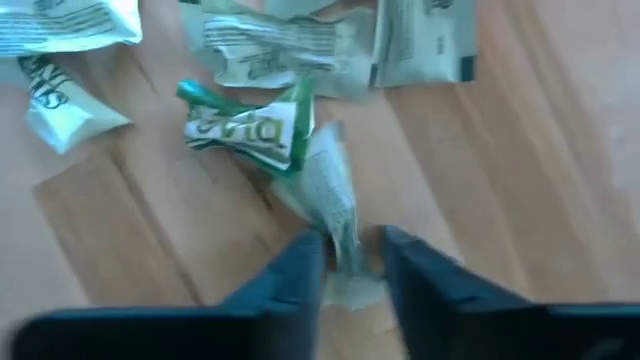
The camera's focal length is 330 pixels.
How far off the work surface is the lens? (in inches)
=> 4.3 in
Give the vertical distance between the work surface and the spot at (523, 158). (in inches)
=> 0.0 in
